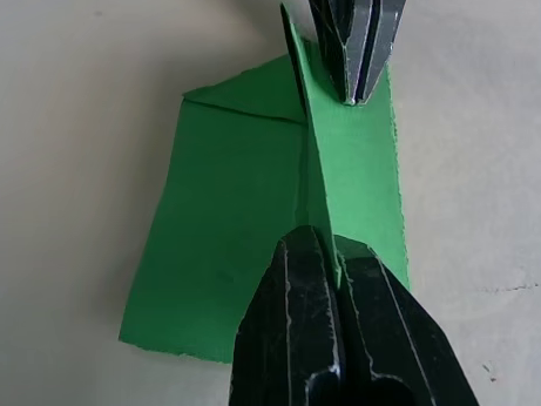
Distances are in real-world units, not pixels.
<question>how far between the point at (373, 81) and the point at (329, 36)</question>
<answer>0.021 m</answer>
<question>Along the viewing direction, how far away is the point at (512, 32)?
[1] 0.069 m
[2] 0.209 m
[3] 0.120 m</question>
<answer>[2]</answer>
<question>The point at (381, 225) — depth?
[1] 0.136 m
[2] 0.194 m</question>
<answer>[1]</answer>
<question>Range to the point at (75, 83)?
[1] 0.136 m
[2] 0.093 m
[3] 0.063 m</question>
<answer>[1]</answer>
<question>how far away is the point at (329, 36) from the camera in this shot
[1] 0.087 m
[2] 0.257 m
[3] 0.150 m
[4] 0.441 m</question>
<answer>[3]</answer>
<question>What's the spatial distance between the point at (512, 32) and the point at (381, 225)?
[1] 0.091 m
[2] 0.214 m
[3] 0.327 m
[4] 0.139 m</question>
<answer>[4]</answer>
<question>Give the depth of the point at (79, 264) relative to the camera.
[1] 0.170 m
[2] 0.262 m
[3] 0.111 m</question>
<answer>[3]</answer>
